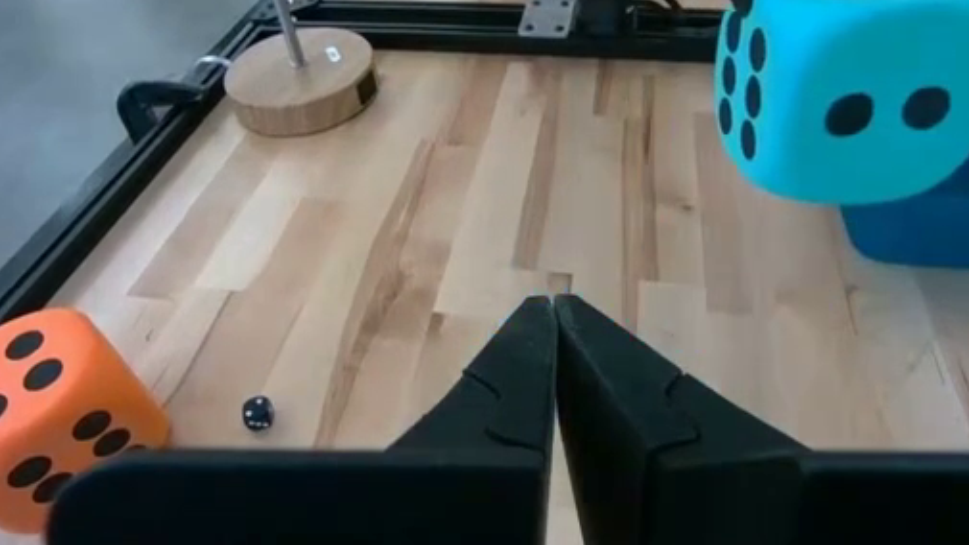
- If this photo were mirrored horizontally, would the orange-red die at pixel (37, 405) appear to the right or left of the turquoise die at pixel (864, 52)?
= right
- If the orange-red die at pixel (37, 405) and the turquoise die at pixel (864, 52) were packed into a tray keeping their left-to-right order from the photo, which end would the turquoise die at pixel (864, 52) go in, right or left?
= right
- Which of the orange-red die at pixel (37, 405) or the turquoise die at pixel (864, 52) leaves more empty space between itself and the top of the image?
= the orange-red die
